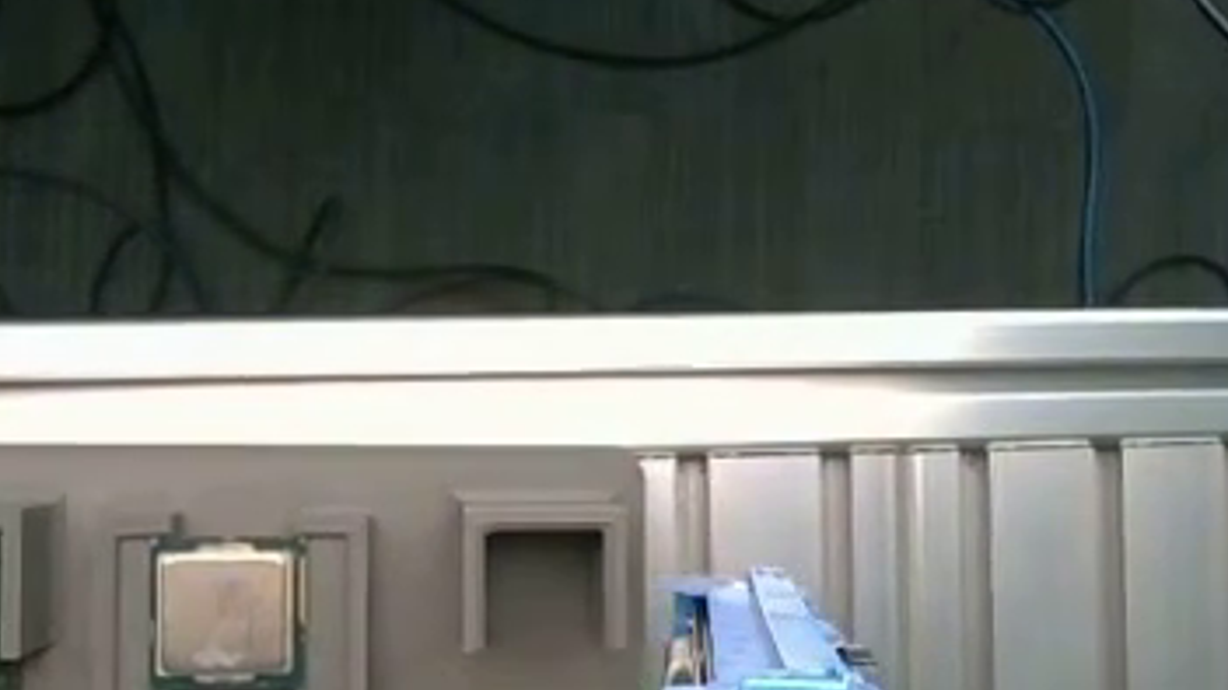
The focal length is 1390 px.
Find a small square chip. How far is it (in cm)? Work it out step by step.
Location: (229, 597)
Edge pixels: (155, 616), (302, 616)
Span in the image = 302 - 155 = 147 px
Physical span ≈ 3.5 cm
Distance from the camera = focal length · physical span / span in the image = 1390 · 3.5 / 147 = 33.1 cm
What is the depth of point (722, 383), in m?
0.373
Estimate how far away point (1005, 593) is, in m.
0.382
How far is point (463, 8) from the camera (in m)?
1.149
